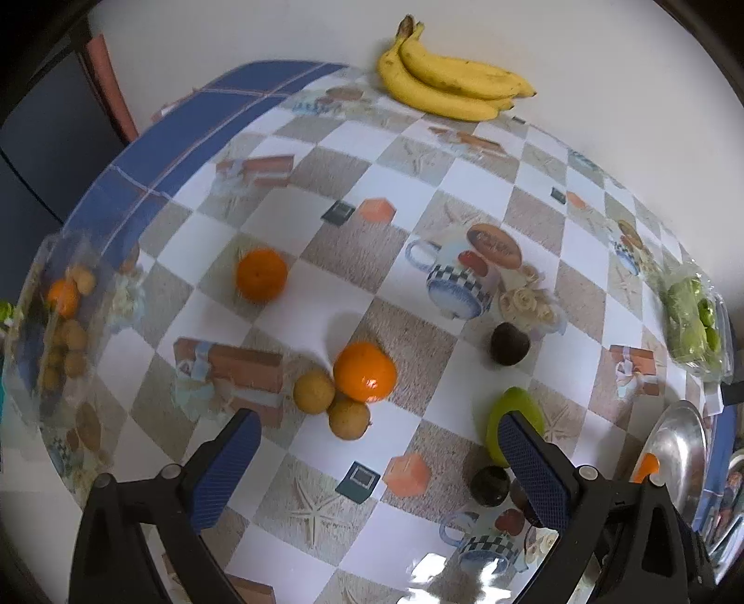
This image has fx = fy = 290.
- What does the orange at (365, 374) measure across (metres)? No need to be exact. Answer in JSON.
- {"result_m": 0.04}
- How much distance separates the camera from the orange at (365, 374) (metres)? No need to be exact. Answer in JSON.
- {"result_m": 0.15}
